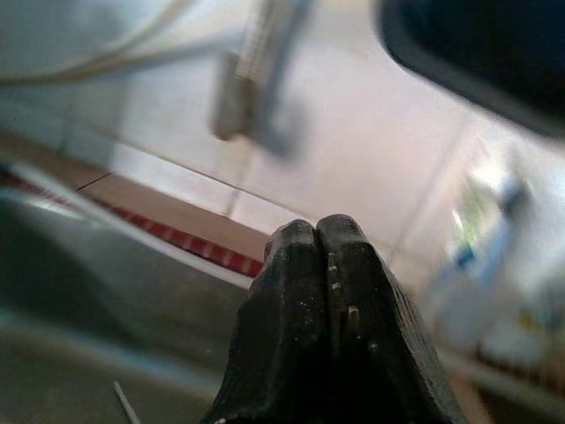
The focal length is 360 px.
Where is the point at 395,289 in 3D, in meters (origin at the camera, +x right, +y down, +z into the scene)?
(0.022, 0.016, 0.068)

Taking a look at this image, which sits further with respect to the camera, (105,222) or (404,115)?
(404,115)

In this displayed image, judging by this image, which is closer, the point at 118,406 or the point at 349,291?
the point at 349,291

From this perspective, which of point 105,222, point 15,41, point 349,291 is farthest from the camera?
point 15,41

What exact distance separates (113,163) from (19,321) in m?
0.171

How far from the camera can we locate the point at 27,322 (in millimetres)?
326

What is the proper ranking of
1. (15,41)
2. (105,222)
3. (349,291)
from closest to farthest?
(349,291) < (105,222) < (15,41)

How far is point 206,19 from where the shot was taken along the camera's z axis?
1.049ft

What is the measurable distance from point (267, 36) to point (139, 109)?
146 mm

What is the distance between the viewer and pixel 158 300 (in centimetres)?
32.3

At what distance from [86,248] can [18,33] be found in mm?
215

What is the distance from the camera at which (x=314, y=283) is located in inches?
2.61

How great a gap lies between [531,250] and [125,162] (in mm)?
409

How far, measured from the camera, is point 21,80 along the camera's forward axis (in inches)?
13.63

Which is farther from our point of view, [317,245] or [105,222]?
[105,222]

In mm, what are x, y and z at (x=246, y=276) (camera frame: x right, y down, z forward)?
(-31, 60, 311)

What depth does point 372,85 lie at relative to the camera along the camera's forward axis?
13.33 inches

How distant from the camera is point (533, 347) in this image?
339 millimetres

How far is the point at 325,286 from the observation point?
0.223 ft

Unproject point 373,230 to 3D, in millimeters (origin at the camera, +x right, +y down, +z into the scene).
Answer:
(101, 24, 389)

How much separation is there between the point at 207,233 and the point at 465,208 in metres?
0.231

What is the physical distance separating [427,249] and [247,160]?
0.728 feet

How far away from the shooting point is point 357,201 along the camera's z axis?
0.379 meters
